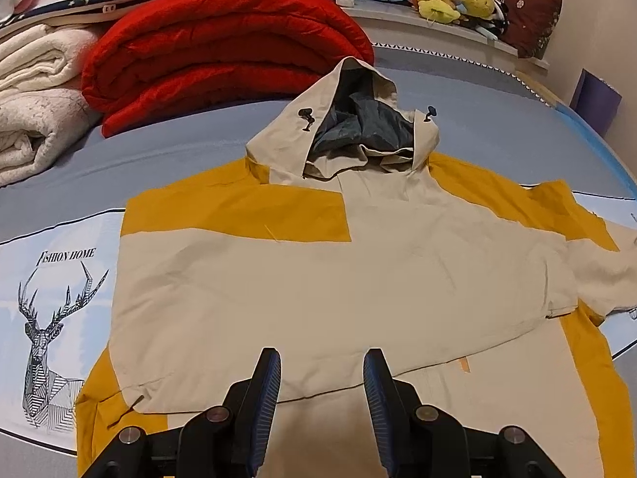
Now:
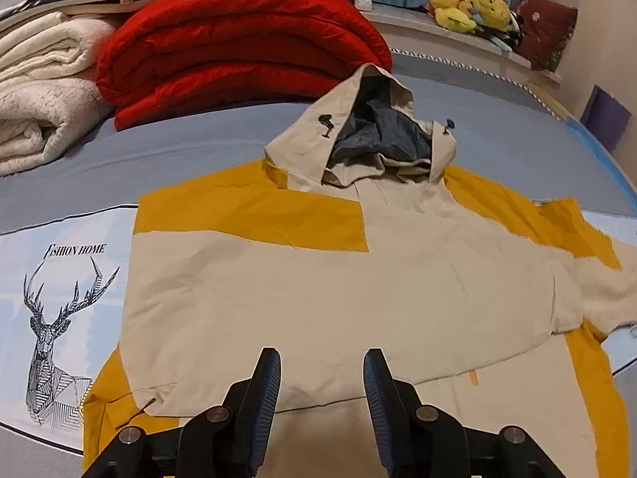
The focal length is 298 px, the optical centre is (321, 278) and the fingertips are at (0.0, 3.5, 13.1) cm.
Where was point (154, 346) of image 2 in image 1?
[142, 344]
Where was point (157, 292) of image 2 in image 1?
[145, 291]
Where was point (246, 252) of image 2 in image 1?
[231, 248]
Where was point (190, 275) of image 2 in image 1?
[176, 272]
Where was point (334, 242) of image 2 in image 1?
[317, 234]
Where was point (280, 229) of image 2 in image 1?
[263, 223]
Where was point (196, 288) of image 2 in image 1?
[183, 285]
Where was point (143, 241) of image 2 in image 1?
[131, 242]
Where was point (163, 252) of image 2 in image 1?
[150, 252]
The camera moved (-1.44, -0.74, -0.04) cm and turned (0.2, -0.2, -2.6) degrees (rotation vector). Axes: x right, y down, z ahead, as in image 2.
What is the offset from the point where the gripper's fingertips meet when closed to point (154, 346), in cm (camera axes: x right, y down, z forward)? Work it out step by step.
Same point in image 1: (142, 344)
Lens distortion: too large to triangulate
Depth by eye ≈ 23.0 cm
Right of the camera ≈ -14.9 cm
Down from the camera ≈ 6.1 cm
From the fingertips = (right, down, depth) - fingertips = (-14.9, 6.1, 23.0) - (0.0, 3.5, 13.1) = (-14.9, 2.6, 9.9) cm
Would closing now pinch that exact spot? no
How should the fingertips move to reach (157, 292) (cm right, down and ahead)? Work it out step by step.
Same point in image 1: (145, 291)
Lens distortion: too large to triangulate
Depth by eye ≈ 25.4 cm
Right of the camera ≈ -15.7 cm
Down from the camera ≈ 1.4 cm
From the fingertips = (right, down, depth) - fingertips = (-15.7, 1.4, 25.4) - (0.0, 3.5, 13.1) = (-15.7, -2.1, 12.3) cm
Would closing now pinch that exact spot? no
